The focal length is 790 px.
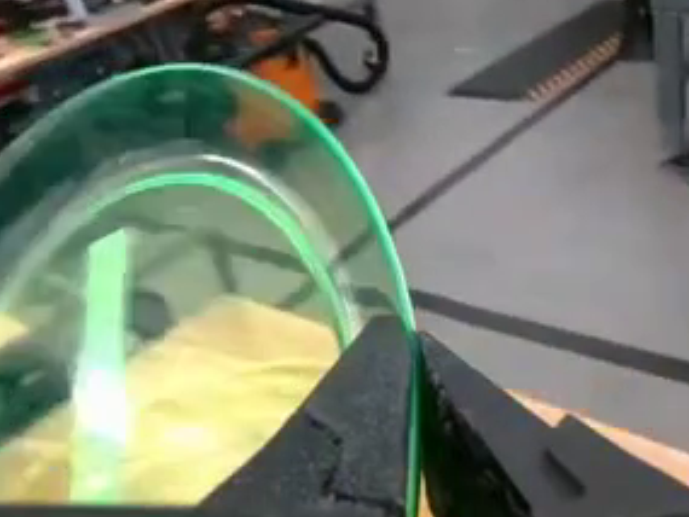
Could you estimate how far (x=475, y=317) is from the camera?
6.578 ft

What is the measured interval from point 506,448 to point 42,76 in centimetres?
325.8

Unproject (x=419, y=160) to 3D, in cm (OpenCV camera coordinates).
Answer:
(26.4, -34.9, 276.8)

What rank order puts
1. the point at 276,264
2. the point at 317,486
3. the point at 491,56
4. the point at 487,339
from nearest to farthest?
the point at 317,486, the point at 276,264, the point at 487,339, the point at 491,56

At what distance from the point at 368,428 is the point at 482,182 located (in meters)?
2.62

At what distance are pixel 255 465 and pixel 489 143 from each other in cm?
280.2

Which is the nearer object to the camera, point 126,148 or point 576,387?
point 126,148

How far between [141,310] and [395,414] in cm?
10.2

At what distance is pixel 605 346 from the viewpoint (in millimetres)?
1801

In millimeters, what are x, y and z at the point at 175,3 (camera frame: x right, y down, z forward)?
(-663, -998, 2983)

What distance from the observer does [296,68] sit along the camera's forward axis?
3.01 meters

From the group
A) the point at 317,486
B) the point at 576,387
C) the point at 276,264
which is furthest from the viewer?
the point at 576,387

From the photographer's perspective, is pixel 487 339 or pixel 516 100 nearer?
pixel 487 339

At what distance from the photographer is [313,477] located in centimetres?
6.4

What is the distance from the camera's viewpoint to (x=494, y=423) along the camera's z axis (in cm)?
7.5

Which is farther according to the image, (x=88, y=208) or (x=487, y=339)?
(x=487, y=339)

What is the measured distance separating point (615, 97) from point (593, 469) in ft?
10.47

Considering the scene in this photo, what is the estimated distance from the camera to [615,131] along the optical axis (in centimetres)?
276.5

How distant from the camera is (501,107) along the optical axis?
3043 millimetres

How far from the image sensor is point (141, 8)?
2977 mm

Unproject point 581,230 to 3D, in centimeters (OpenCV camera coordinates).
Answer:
(67.4, -8.1, 224.7)

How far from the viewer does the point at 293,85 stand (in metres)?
3.01
